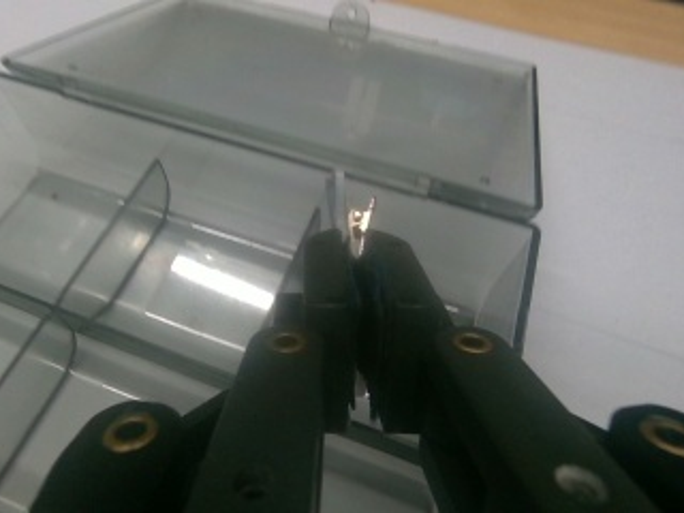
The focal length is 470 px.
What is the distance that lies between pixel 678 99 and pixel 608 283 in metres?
0.111

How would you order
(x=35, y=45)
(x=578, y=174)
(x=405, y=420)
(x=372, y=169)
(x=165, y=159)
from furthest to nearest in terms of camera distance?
(x=35, y=45), (x=578, y=174), (x=165, y=159), (x=372, y=169), (x=405, y=420)

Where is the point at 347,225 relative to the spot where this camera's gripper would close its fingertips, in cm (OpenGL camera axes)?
(-0.1, 1.4, 0.0)

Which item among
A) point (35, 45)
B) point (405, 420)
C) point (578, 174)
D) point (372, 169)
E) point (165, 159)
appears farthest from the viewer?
point (35, 45)

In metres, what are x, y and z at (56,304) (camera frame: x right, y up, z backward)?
(-0.082, -0.014, -0.128)

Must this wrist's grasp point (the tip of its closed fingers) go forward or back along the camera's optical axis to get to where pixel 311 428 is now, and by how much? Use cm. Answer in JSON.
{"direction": "back", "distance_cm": 5.6}

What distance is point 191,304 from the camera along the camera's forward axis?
0.153 metres

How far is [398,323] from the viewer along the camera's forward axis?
0.077 m

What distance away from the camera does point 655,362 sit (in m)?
0.156

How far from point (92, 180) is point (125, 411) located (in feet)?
0.469

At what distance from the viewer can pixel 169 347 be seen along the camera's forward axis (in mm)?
145

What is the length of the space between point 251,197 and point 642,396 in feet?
0.464

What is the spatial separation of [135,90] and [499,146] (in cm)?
15.9

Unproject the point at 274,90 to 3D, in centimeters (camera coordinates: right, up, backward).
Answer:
(-3.1, 7.5, -20.7)

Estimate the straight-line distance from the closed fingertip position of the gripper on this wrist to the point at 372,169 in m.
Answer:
0.040

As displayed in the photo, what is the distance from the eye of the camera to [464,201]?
132mm

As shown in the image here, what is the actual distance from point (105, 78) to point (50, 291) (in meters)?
0.106

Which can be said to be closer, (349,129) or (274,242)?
(274,242)

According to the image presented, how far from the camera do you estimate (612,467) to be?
5.1 centimetres

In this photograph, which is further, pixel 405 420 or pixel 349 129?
pixel 349 129

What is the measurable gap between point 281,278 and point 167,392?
51 millimetres

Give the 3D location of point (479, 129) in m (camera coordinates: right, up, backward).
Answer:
(0.059, 0.054, -0.202)

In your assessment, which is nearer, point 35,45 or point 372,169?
point 372,169

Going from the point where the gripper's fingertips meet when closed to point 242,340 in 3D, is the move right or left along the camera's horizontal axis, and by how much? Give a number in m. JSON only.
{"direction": "left", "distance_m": 0.034}

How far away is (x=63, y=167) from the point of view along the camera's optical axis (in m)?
0.176

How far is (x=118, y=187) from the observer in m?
0.174

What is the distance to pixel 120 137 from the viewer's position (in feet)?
0.512
